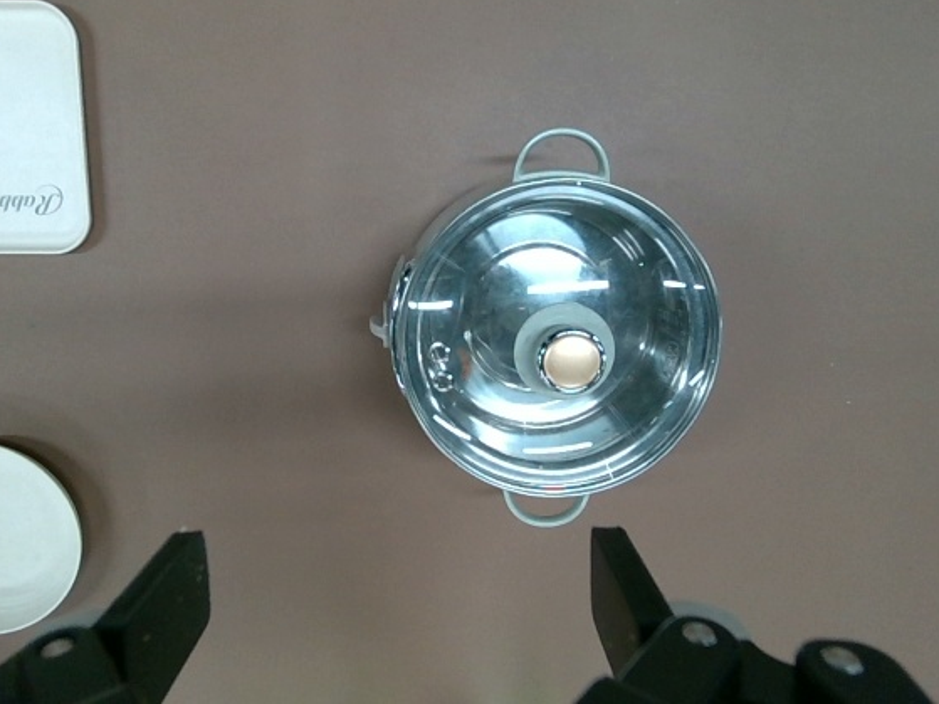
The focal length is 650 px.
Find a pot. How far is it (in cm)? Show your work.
Pixel: (548, 325)
Edge pixels: (432, 438), (677, 228)
Apparent span = √((677 − 432)² + (438 − 228)²) = 323 px
Real span ≈ 24.0 cm
Distance from the camera = focal length × real span ÷ apparent span = 650 × 24.0 ÷ 323 = 48.3 cm
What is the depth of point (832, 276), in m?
0.61
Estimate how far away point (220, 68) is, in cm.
57.6
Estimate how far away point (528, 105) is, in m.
0.58
